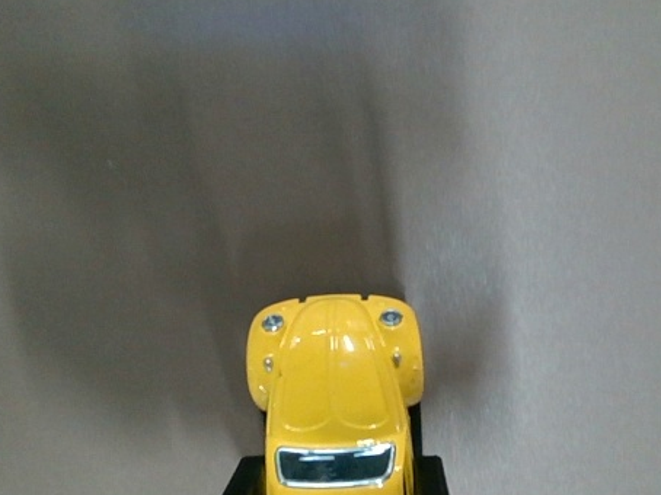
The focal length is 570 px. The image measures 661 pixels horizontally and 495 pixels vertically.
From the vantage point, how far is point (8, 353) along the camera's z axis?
0.530 ft

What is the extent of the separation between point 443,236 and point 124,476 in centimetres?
11.5

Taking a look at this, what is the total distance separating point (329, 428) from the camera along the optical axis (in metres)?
0.123

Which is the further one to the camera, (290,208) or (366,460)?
(290,208)

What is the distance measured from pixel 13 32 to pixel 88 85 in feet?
0.072

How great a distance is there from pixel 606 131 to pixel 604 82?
13 mm

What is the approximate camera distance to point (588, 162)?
146 millimetres

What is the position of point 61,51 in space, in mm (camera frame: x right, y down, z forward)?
(-69, -50, 154)

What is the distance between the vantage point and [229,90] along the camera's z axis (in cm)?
14.9

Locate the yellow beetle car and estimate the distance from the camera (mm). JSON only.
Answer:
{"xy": [332, 479], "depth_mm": 120}

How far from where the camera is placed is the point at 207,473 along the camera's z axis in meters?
0.164

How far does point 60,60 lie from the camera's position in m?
0.154

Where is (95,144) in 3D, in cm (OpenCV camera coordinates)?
(-6.2, -2.7, 15.6)

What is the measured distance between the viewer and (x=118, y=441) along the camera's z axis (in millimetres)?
164

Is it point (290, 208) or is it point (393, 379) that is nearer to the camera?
point (393, 379)

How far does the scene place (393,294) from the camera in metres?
0.156

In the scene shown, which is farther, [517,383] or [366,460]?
[517,383]

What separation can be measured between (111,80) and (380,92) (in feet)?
0.231
